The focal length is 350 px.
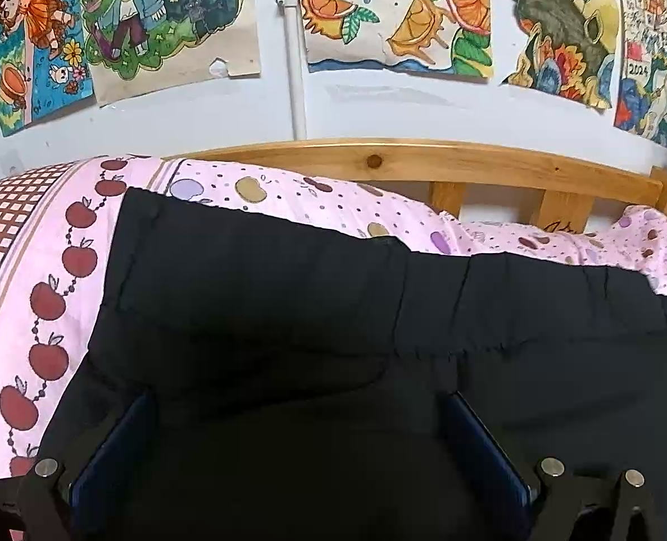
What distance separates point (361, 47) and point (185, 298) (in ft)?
1.323

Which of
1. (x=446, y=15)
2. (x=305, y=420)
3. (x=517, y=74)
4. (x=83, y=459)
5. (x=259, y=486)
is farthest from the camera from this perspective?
(x=517, y=74)

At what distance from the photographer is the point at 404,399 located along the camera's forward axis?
12.5 cm

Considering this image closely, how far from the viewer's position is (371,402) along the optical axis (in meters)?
0.124

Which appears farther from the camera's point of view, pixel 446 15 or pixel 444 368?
pixel 446 15

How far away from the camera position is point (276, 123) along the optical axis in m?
0.442

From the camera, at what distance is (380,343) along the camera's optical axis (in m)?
0.138

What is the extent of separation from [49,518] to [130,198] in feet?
0.472

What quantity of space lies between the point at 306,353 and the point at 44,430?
0.109m

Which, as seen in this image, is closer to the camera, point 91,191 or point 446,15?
point 91,191

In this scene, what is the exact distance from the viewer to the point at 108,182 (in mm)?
154

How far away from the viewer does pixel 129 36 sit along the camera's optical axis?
0.331m

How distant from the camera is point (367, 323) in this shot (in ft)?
0.459

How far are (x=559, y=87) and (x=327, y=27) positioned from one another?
358 mm

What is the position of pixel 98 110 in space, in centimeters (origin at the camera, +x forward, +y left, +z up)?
(39.0, 34.1, 25.0)

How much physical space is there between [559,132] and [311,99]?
0.395m

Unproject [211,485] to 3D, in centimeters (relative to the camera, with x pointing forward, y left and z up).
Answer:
(8.9, 3.7, -6.8)

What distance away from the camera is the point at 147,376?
4.44 inches

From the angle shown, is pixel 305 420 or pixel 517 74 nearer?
pixel 305 420

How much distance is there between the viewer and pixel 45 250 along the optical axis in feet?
0.384

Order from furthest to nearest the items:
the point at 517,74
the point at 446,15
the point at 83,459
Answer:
the point at 517,74
the point at 446,15
the point at 83,459

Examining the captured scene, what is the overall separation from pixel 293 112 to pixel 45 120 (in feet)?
1.348

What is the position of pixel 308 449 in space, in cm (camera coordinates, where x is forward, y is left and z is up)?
(10.7, 0.8, -6.0)
